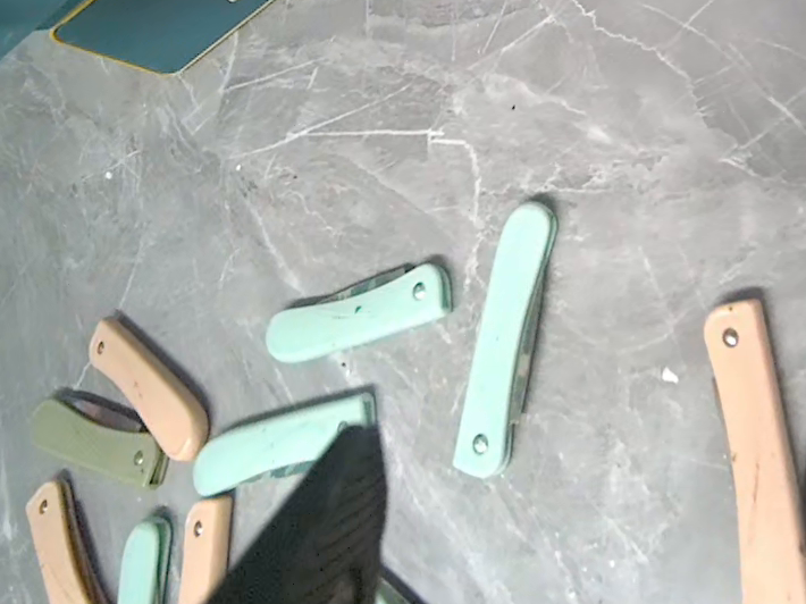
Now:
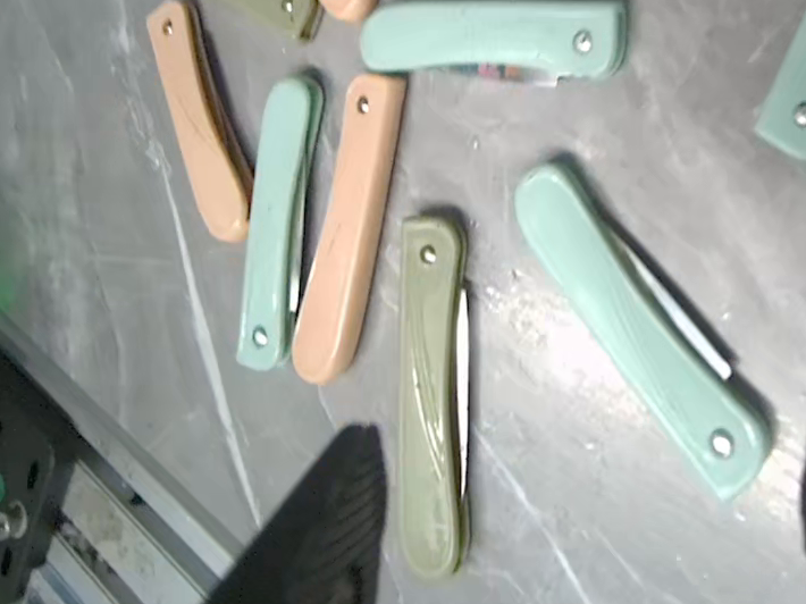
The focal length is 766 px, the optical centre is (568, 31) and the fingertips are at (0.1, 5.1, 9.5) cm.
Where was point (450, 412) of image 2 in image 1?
out of view
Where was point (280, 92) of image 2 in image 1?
[136, 537]
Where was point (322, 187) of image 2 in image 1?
out of view
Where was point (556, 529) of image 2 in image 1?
out of view
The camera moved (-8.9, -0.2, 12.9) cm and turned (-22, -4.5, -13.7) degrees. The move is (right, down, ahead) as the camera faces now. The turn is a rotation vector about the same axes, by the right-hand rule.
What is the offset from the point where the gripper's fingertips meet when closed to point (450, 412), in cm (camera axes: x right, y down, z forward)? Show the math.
Same point in image 1: out of view, so can't triangulate
Estimated depth: about 23.5 cm
Right of the camera: about -3.7 cm
Down from the camera: about 11.0 cm
Offset = (right, down, depth) - fingertips = (-3.7, 11.0, 23.5) - (0.1, 5.1, 9.5) = (-3.8, 5.9, 14.0) cm
Between the fingers? no
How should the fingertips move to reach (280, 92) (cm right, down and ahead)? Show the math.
Same point in image 1: (136, 537)
Lens distortion: small
With the camera's turn undone = (136, 537) rotated by (22, 4.5, 13.7) degrees = (203, 92)
Parallax in x = 203 - 280 = -77 px
Pixels from centre = 203 - 568 = -365 px
Depth = (focal length * move right - pixels from centre * move ahead) / parallax = (766 * (-8.9) - (-365) * 12.9) / (-77) = (-6817.4 - (-4708.5)) / (-77) = -2108.9 / (-77) = 27.4 cm
Right of the camera: about -10.3 cm
Down from the camera: about 2.0 cm
Offset = (right, down, depth) - fingertips = (-10.3, 2.0, 27.4) - (0.1, 5.1, 9.5) = (-10.4, -3.1, 17.9) cm
Between the fingers? no
